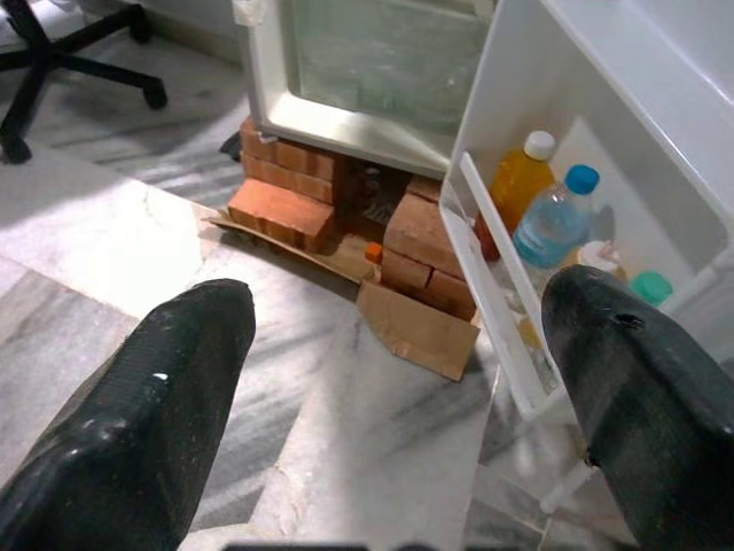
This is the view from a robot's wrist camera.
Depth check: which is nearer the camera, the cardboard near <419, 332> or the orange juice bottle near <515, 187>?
the orange juice bottle
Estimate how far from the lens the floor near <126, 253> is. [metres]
0.926 meters
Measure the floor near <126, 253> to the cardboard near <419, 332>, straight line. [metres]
0.605 meters
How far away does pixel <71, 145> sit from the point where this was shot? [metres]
1.073 meters
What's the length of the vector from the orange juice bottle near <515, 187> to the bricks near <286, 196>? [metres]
0.551 meters
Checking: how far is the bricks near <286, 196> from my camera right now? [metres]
0.938 meters
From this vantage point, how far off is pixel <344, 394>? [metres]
0.812 meters
